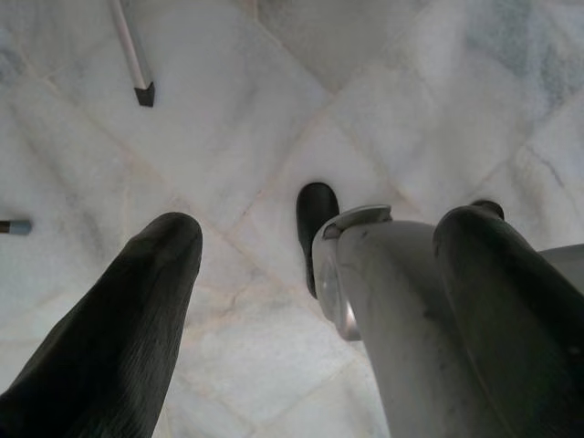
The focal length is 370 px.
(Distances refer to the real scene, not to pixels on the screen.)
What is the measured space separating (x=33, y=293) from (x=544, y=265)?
72.3cm

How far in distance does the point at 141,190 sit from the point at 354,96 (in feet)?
1.208

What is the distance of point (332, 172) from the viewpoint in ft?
1.915

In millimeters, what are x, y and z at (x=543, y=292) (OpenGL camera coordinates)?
(46, -13, -67)

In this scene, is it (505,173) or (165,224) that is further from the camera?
(505,173)

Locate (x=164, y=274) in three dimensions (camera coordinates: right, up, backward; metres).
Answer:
(-0.026, -0.011, -0.073)

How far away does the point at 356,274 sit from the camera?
0.190 metres

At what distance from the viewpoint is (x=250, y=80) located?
561mm

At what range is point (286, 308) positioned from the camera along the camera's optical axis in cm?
61.2

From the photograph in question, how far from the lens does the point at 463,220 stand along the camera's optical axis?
92 millimetres

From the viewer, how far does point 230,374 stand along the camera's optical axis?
626 millimetres

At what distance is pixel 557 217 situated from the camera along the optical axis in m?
0.604

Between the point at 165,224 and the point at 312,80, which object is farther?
the point at 312,80

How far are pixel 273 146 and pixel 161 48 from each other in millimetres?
224

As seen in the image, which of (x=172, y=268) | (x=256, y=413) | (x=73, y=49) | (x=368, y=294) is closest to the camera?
(x=172, y=268)

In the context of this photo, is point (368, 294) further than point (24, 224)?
No

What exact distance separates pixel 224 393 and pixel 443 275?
0.626 meters

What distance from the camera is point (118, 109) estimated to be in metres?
0.562

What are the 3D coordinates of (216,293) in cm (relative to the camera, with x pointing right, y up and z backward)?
(-12.5, -12.1, -60.5)

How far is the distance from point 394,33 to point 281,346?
536 millimetres

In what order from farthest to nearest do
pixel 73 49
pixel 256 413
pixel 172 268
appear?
pixel 256 413 > pixel 73 49 > pixel 172 268

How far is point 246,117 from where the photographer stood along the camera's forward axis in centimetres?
56.9

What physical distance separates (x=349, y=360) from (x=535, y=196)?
416 mm
